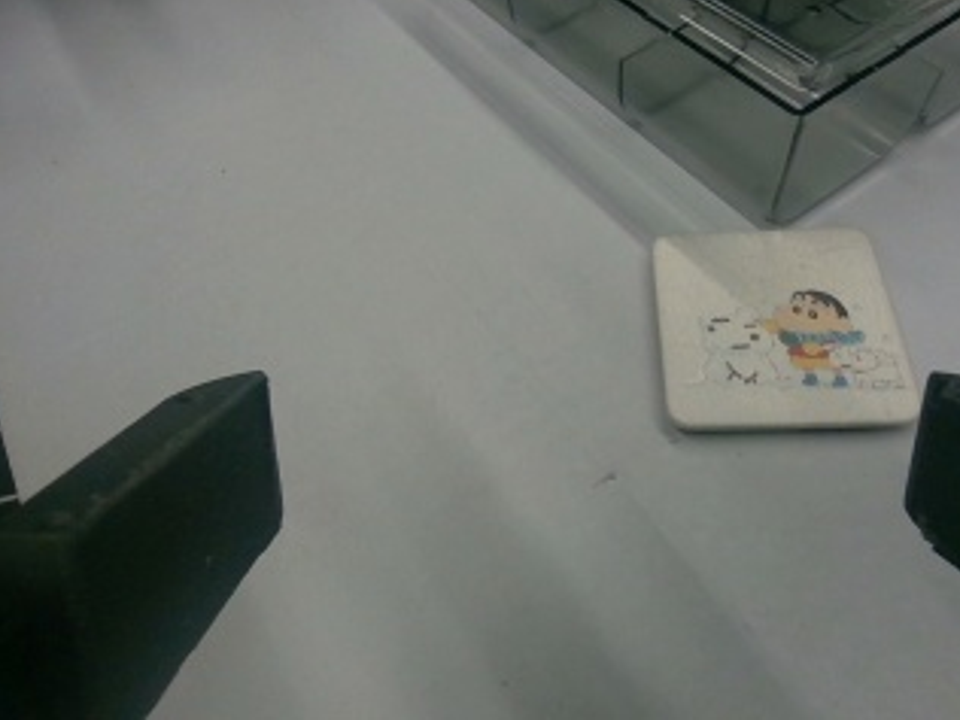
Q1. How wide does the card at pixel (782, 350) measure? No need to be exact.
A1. 0.06m

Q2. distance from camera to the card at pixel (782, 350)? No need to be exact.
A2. 0.16m

